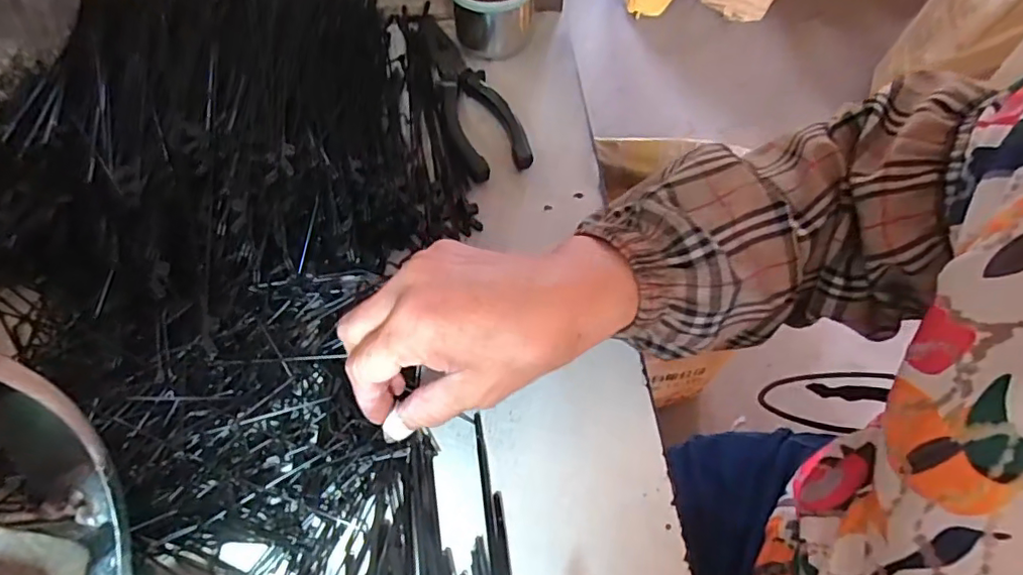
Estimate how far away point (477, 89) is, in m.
0.424
